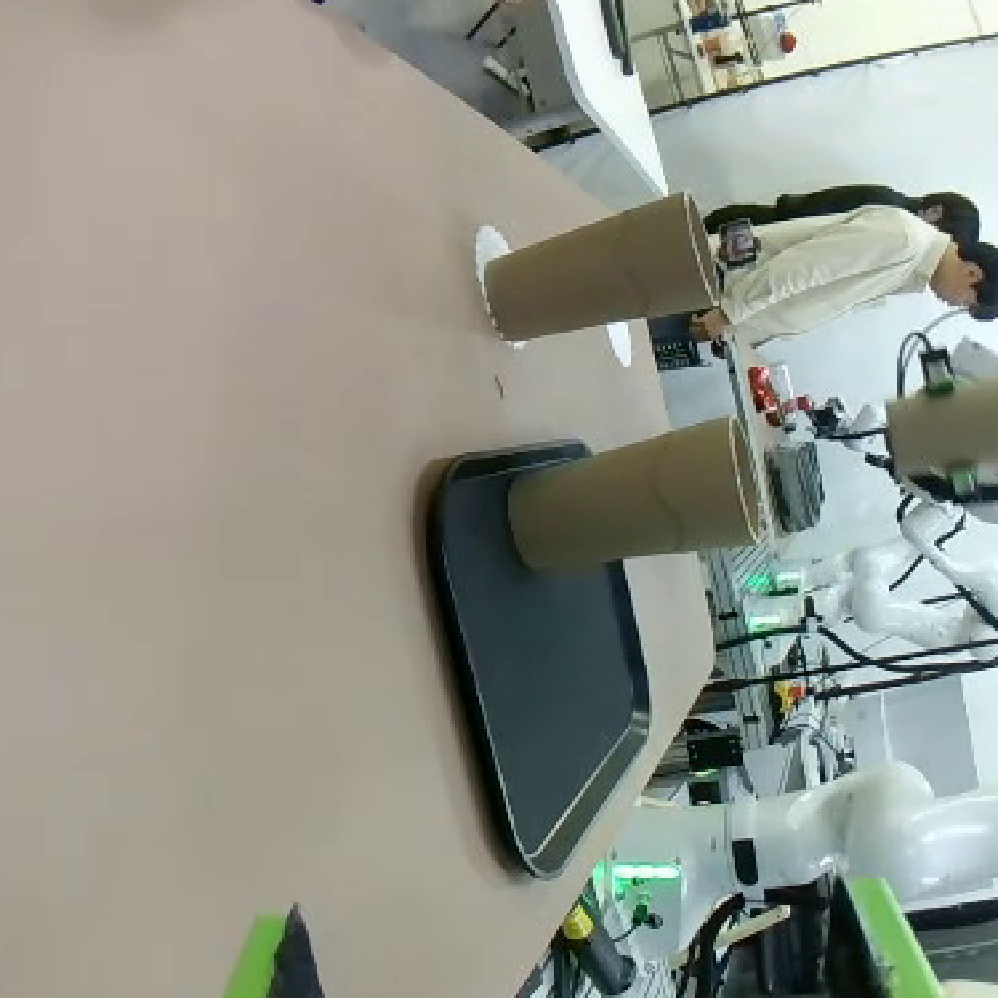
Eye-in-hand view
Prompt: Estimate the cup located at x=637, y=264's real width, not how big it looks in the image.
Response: I'd say 7.1 centimeters.

